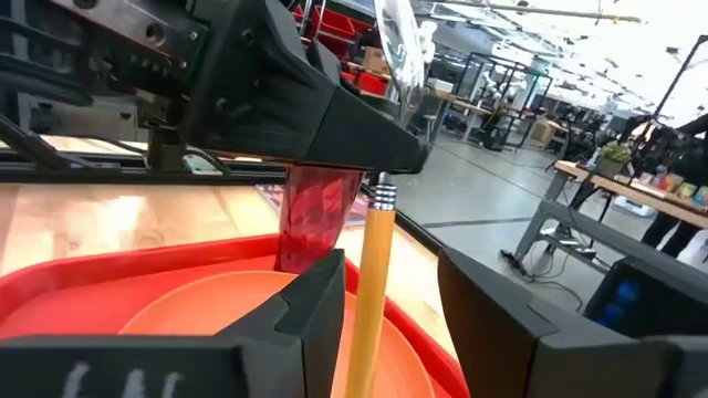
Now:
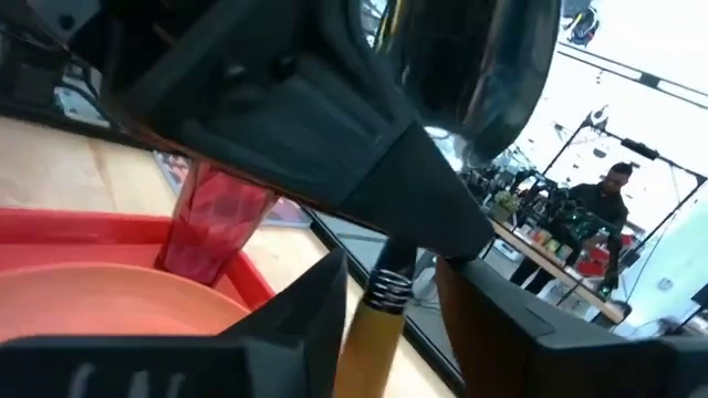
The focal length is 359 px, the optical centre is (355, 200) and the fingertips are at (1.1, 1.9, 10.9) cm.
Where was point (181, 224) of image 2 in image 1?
[286, 237]
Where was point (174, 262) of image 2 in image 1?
[287, 265]
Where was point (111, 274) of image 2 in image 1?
[241, 279]
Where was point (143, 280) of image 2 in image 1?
[264, 280]
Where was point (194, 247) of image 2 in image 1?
[298, 251]
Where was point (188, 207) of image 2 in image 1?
[288, 222]
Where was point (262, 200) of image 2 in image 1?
[340, 204]
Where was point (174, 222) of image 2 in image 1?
[281, 236]
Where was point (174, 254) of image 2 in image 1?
[285, 259]
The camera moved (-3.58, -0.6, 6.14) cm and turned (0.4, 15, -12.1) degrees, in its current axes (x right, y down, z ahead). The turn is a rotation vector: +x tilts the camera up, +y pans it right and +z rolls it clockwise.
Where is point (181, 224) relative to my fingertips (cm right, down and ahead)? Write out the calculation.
Match in image 1: (286, 237)
Lens distortion: small
With the camera's turn undone = (286, 237) rotated by (-0.4, -15, 12.1) degrees = (174, 216)
Disparity in y = 216 - 224 = -8 px, too small to triangulate
Estimated depth ≈ 30.2 cm
Right of the camera = (x - centre x) · depth / focal length = (181 - 355) · 30.2 / 359 = -14.6 cm
Down from the camera = (y - centre y) · depth / focal length = (224 - 200) · 30.2 / 359 = 2.0 cm
Offset = (right, down, depth) - fingertips = (-14.6, 2.0, 30.2) - (1.1, 1.9, 10.9) = (-15.7, 0.1, 19.3) cm
Would closing now pinch that exact spot? no
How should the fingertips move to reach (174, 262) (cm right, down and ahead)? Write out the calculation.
Match in image 1: (287, 265)
Lens distortion: small
With the camera's turn undone = (287, 265) rotated by (-0.4, -15, 12.1) degrees = (168, 246)
Disparity in y = 246 - 262 = -16 px
Pixels from centre = 246 - 200 = 46 px
Depth = (focal length · move down - pixels from centre · move ahead) / disparity = (359 · (-0.6) - 46 · 6.14) / (-16) = (-215.4 - 282.44) / (-16) = -497.84 / (-16) = 31.1 cm
Right of the camera ≈ -15.9 cm
Down from the camera ≈ 5.5 cm
Offset = (right, down, depth) - fingertips = (-15.9, 5.5, 31.1) - (1.1, 1.9, 10.9) = (-17.0, 3.6, 20.2) cm
Would closing now pinch that exact spot? no
